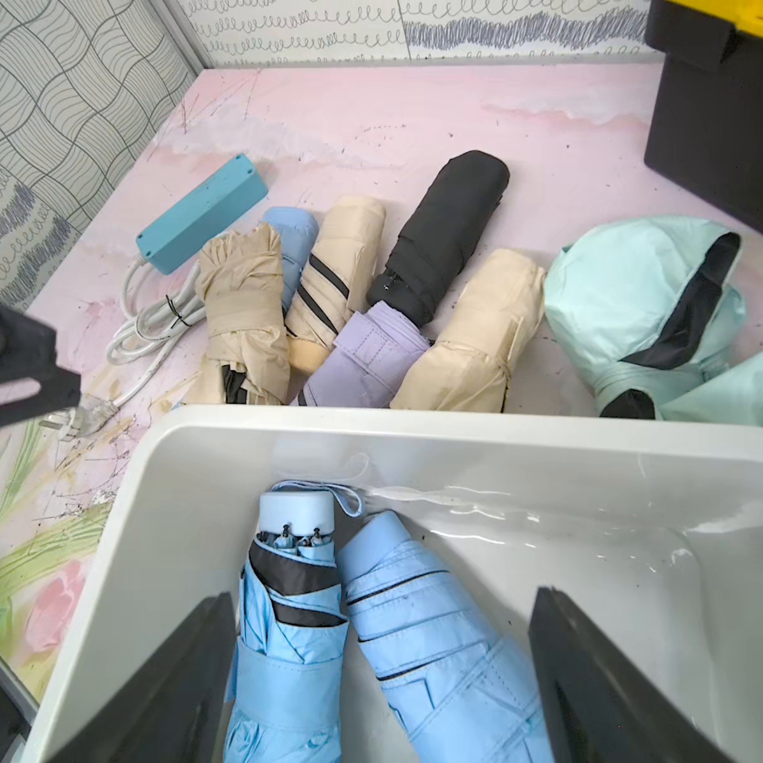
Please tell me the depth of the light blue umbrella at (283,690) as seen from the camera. 230 mm.
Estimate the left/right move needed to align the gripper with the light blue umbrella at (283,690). Left: 52 mm.
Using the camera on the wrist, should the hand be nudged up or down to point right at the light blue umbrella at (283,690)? Down.
